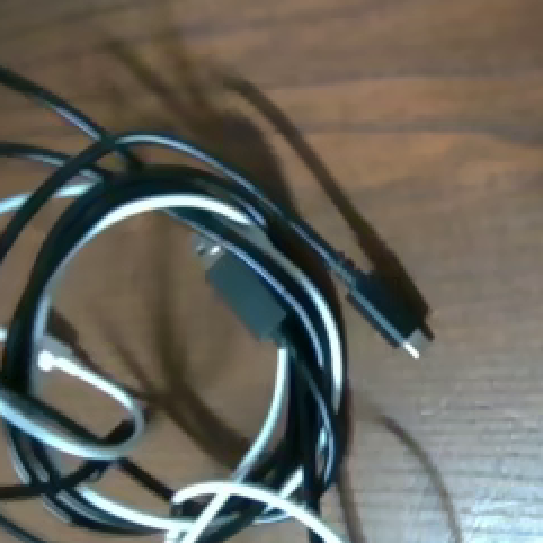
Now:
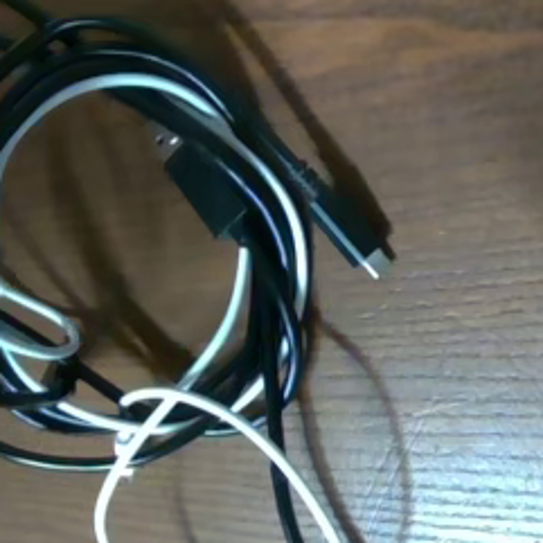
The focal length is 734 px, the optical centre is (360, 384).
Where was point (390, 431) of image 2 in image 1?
[448, 526]
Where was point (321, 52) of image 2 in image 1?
[383, 163]
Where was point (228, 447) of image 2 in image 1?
[287, 532]
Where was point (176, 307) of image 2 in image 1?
[240, 396]
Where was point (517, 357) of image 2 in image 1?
out of view
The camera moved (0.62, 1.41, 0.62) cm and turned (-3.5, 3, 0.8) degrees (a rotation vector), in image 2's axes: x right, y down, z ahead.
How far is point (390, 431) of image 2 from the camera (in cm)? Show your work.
Match in image 1: (448, 526)
Lens distortion: small
Corrected for the turn = (448, 526) rotated by (3.5, -3, -0.8) degrees = (410, 478)
Shift in y = 478 - 431 = 47 px
Pixels from centre = 478 - 384 = 94 px
Depth = (focal length * move down - pixels from centre * move ahead) / shift = (734 * 1.41 - 94 * 0.62) / 47 = (1034.94 - 58.28) / 47 = 976.66 / 47 = 20.8 cm
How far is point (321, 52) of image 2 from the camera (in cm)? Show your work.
Match in image 1: (383, 163)
Lens distortion: small
Corrected for the turn = (383, 163) rotated by (3.5, -3, -0.8) degrees = (341, 113)
Shift in y = 113 - 52 = 61 px
Pixels from centre = 113 - 384 = -271 px
Depth = (focal length * move down - pixels from centre * move ahead) / shift = (734 * 1.41 - (-271) * 0.62) / 61 = (1034.94 - (-168.02)) / 61 = 1202.96 / 61 = 19.7 cm
